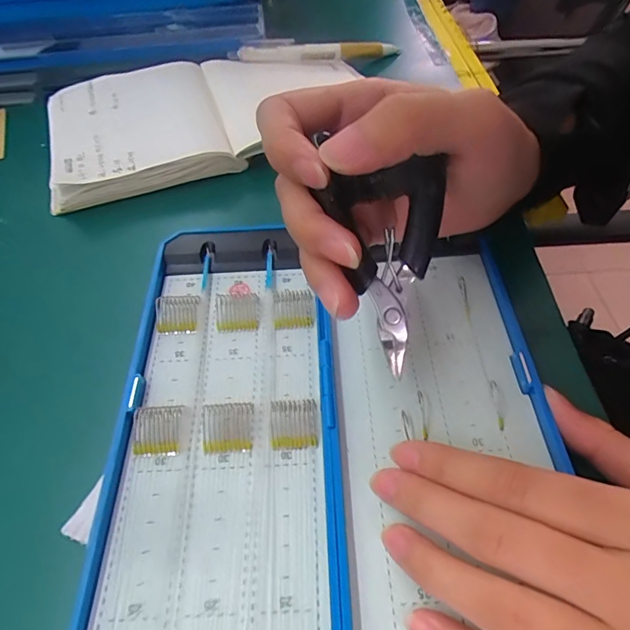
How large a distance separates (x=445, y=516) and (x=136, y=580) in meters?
0.110

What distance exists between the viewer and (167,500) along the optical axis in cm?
17.5

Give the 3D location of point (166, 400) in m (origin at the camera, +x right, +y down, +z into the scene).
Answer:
(-0.066, 0.038, 0.200)

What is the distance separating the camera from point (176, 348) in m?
0.218

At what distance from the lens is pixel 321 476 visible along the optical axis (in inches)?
7.02

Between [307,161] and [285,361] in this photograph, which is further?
[285,361]

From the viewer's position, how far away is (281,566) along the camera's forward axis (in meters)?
0.160

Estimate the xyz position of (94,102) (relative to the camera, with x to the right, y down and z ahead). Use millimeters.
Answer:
(-164, -158, 334)

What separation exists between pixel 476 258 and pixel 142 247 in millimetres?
219

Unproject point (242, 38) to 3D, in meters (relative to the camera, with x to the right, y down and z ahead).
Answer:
(-0.060, -0.231, 0.373)

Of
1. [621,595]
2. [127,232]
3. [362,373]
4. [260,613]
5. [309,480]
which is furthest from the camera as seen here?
[127,232]

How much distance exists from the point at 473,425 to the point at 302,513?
7.8cm

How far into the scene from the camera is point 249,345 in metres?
0.217

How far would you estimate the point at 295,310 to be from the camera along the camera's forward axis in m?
0.226

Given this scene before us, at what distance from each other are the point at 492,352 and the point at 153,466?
0.155 m

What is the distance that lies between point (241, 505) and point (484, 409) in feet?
0.350

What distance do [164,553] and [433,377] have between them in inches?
5.04

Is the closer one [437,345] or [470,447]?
[470,447]

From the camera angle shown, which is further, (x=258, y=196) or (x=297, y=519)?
(x=258, y=196)

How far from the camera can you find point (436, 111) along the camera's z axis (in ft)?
0.462

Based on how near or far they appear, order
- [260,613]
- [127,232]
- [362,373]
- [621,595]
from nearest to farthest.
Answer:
[621,595] < [260,613] < [362,373] < [127,232]

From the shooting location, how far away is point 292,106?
6.36 inches

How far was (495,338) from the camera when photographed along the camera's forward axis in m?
0.208
